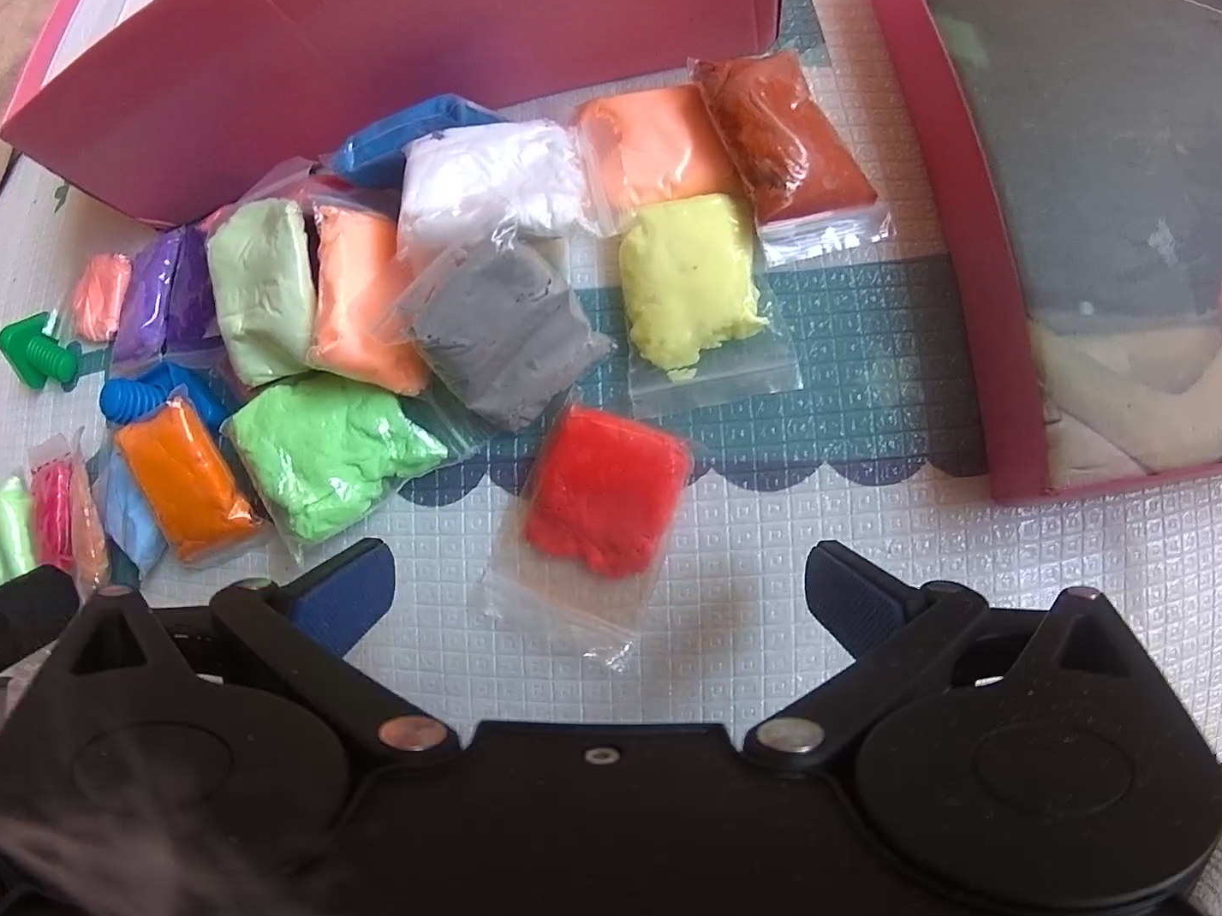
| the yellow bag at (686,280) width estimate | 4.2 centimetres |
| the grey bag at (502,323) ↔ the box lid at (1114,190) distance | 18.8 centimetres |
| the yellow bag at (686,280) depth | 17.8 centimetres |
